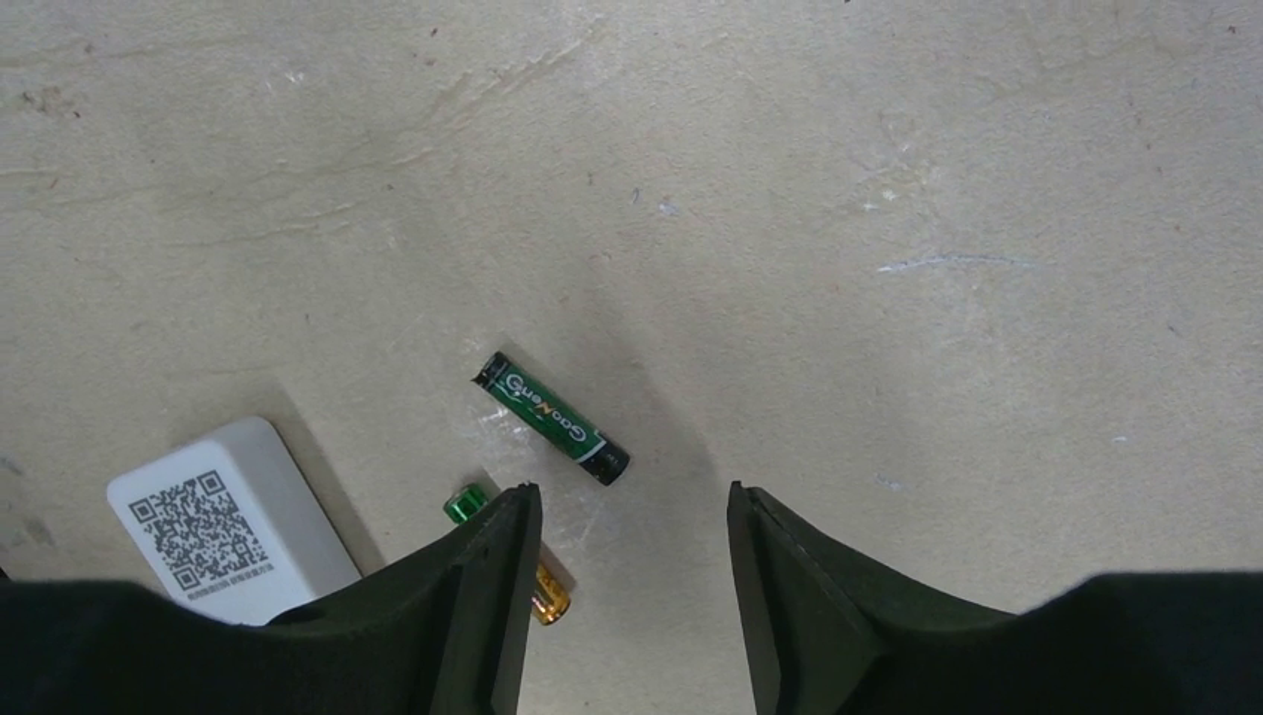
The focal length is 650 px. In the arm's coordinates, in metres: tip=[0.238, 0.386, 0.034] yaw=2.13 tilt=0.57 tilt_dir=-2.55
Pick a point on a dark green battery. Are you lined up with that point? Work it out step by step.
Dark green battery: at (507, 380)
Spot straight below the gripper: (637, 449)
Gap right in the picture ≈ -0.031 m
Gap up in the picture ≈ 0.020 m
Picture right, in the arm's axes = (cos(yaw), sin(yaw)) = (cos(2.13), sin(2.13)) = (-0.531, 0.848)
Picture up, in the arm's axes = (-sin(yaw), cos(yaw)) = (-0.848, -0.531)
Move = gap right × picture right + gap up × picture up = -0.031 × (-0.531, 0.848) + 0.020 × (-0.848, -0.531) = (0.000, -0.037) m
Target = tip + move = (0.238, 0.386) + (0.000, -0.037) = (0.238, 0.349) m
Length of the move = √(0.000² + (-0.037)²) = 0.037 m
Lined up (within 0.02 m)? 0.037 ≥ 0.02, so no
